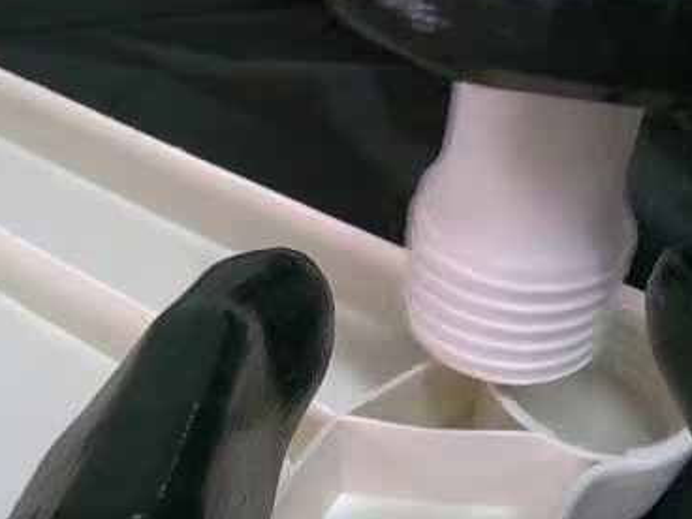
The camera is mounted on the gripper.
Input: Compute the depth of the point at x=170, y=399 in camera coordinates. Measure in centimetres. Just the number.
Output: 6.7
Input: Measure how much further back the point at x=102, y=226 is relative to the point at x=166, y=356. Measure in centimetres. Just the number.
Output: 19.0
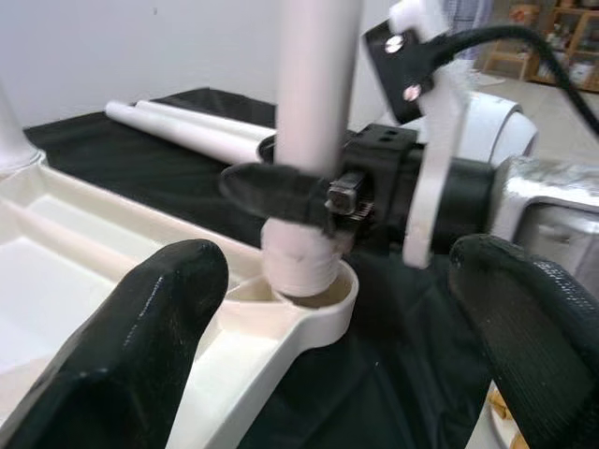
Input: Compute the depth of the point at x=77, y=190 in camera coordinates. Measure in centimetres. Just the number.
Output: 33.9
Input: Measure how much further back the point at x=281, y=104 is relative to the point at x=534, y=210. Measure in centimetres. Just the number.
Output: 3.8
